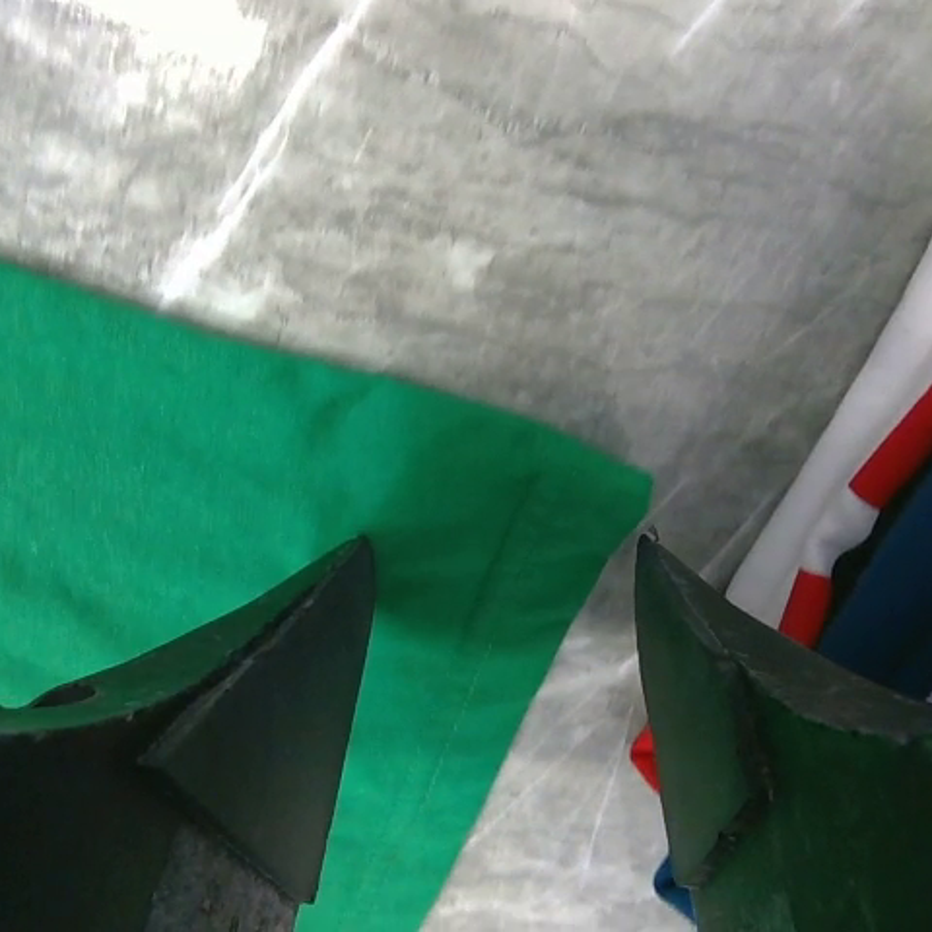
- left/right distance from the fingertips to the green cloth seen at (113, 470)
In inches, please.
- 2.8 inches left to line up with the green cloth seen at (113, 470).
